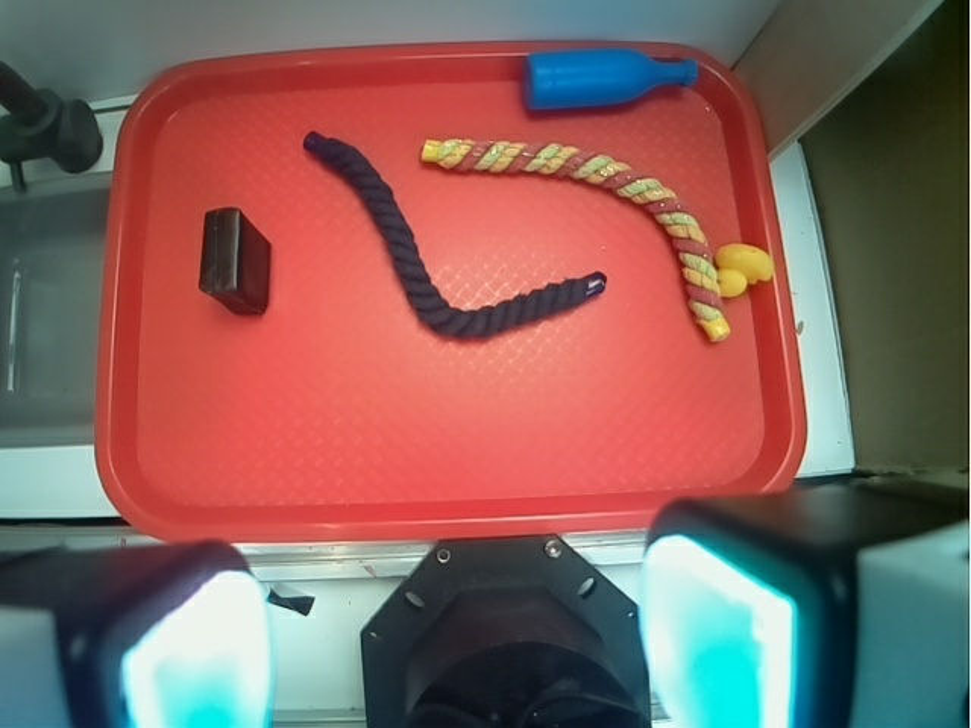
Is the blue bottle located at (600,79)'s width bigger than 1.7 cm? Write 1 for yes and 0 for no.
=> 1
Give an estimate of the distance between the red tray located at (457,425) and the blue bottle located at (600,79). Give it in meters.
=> ~0.231 m
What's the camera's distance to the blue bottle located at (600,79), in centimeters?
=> ~30.1 cm
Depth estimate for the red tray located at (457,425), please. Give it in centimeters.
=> ~30.2 cm
